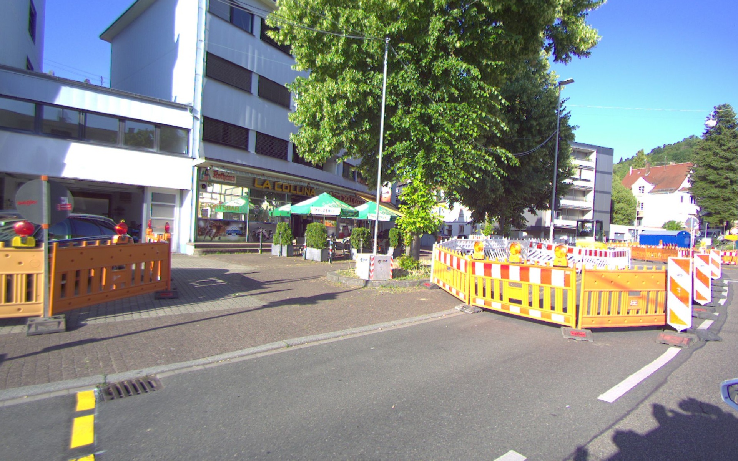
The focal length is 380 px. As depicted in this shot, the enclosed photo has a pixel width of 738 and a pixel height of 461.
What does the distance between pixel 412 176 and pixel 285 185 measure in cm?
1008

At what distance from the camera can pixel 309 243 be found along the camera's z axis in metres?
15.5

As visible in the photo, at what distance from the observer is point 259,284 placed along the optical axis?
29.8ft

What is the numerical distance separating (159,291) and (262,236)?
11.9 meters

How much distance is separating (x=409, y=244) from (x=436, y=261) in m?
2.24

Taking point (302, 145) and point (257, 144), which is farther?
point (257, 144)

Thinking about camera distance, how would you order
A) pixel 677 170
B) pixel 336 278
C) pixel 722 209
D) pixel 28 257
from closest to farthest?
pixel 28 257 → pixel 336 278 → pixel 722 209 → pixel 677 170

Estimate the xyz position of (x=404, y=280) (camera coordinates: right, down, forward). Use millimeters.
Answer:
(822, 1160, 9682)

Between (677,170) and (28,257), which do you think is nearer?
(28,257)

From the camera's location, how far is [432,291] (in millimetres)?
9327

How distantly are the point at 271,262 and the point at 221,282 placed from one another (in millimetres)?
4372

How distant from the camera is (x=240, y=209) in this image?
58.7 ft

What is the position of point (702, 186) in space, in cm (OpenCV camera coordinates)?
(5638, -759, 6461)

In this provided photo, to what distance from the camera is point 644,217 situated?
70386 mm

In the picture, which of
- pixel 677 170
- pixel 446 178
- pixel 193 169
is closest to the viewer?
pixel 446 178

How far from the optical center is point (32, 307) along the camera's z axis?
17.1 ft

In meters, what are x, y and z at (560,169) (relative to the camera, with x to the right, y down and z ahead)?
(12.01, -3.90, 24.03)

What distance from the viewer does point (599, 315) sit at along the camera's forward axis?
20.2 feet

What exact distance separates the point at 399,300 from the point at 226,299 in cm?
347

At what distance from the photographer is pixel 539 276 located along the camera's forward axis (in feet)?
21.4

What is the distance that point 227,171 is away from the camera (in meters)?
16.1

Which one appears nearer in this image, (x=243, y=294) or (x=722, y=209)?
(x=243, y=294)

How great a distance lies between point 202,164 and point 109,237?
10698 millimetres
